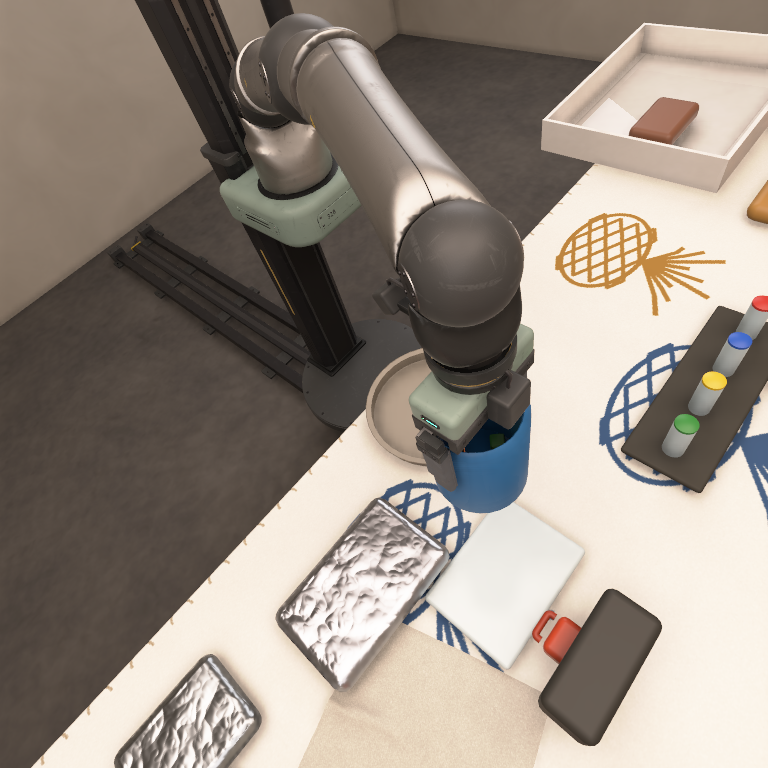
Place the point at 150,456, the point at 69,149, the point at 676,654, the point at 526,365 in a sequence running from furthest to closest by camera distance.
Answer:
the point at 69,149 → the point at 150,456 → the point at 676,654 → the point at 526,365

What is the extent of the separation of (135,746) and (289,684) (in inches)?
7.57

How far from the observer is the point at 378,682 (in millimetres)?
621

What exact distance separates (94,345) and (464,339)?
236.0 cm

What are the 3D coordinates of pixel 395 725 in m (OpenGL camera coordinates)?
(0.014, -0.401, -0.590)

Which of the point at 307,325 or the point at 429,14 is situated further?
the point at 429,14

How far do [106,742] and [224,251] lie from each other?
2.170m

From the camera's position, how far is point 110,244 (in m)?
2.706

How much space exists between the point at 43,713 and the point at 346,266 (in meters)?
1.830

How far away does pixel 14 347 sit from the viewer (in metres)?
2.377

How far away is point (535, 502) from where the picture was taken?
0.707 metres

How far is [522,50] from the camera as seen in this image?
2974 mm

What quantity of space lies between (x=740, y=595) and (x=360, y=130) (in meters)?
0.659

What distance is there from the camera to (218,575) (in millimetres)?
743

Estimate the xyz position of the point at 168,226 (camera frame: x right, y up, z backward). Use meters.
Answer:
(-1.154, 0.844, -2.693)

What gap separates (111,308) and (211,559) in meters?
1.441

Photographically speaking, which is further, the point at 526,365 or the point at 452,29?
the point at 452,29

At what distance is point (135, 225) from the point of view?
9.047 feet

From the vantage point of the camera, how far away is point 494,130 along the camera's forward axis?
2.569 metres

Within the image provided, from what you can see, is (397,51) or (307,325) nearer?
(307,325)

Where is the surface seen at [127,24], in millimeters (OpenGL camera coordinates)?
(-1180, 1654, -2313)

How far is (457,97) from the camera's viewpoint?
2828 millimetres

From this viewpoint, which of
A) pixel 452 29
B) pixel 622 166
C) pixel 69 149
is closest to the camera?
pixel 622 166
